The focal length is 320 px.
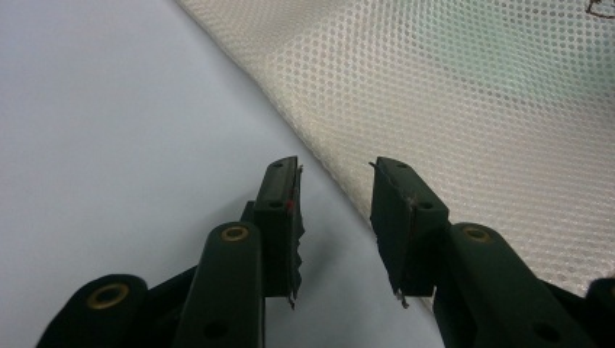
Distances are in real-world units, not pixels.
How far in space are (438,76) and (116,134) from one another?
163mm

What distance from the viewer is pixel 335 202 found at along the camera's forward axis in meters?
0.137

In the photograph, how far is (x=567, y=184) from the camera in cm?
14.2

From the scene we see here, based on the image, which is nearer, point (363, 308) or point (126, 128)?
point (363, 308)

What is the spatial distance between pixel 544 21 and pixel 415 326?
0.562 ft

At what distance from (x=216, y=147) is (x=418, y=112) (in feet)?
0.325

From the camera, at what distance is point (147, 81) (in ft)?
0.538

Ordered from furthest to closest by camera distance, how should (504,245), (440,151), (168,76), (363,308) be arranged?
(168,76), (440,151), (363,308), (504,245)

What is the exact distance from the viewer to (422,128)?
151mm

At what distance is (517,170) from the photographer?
0.472 ft

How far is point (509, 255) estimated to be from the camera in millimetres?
63

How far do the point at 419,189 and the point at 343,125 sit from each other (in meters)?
0.073

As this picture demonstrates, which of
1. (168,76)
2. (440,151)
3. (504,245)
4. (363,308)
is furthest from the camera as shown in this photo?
(168,76)

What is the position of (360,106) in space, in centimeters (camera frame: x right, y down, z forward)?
(2.6, -3.3, 15.4)

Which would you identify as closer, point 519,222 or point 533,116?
point 519,222

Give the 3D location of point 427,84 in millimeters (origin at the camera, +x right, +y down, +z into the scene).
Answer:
(61, -46, 162)

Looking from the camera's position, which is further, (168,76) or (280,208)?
(168,76)

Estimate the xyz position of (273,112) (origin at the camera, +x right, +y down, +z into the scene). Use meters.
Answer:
(-0.017, -0.031, 0.158)

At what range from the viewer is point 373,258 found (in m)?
0.127

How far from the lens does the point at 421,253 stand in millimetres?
75

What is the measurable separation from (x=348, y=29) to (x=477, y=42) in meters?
0.072

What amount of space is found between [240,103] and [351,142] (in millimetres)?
60

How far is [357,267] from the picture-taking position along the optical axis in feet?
0.410
